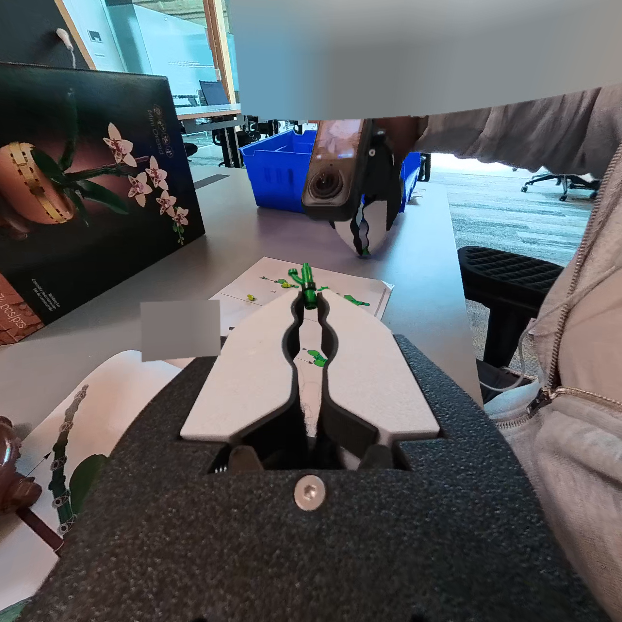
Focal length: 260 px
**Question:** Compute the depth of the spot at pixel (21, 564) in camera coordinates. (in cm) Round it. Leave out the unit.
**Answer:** 12

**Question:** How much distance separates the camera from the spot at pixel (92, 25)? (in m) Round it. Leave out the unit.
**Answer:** 3.57

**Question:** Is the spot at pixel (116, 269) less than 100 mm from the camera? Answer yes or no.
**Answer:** No.

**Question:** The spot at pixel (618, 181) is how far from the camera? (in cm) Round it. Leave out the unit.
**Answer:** 17

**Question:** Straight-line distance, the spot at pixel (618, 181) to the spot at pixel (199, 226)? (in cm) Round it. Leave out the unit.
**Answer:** 44

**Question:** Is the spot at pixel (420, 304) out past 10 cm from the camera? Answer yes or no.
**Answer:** Yes.

